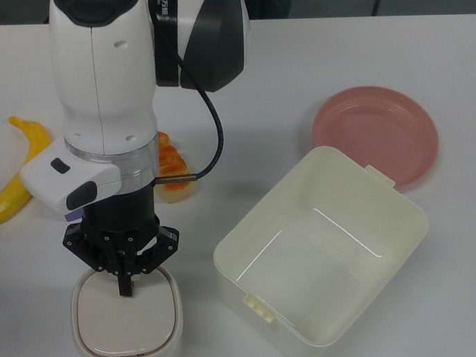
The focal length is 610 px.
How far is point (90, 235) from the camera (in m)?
0.66
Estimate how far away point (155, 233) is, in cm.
65.7
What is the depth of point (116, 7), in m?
0.47
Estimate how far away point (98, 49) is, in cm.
47.8
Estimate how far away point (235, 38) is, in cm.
56.6
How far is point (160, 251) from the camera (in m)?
0.67
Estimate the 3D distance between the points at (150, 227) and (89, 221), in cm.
6.5
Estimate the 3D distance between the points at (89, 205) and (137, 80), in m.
0.15
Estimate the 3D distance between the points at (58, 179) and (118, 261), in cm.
15.9
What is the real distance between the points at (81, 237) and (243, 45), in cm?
26.7
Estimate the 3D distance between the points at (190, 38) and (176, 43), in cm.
1.3
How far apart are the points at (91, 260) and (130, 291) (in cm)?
6.6
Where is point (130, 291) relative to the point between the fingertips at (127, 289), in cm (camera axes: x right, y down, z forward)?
0.6, 0.2, -1.4
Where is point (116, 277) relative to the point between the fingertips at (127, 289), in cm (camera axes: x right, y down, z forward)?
-0.9, -1.6, -2.5
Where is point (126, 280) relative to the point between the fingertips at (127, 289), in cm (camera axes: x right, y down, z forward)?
0.3, -1.3, -2.9
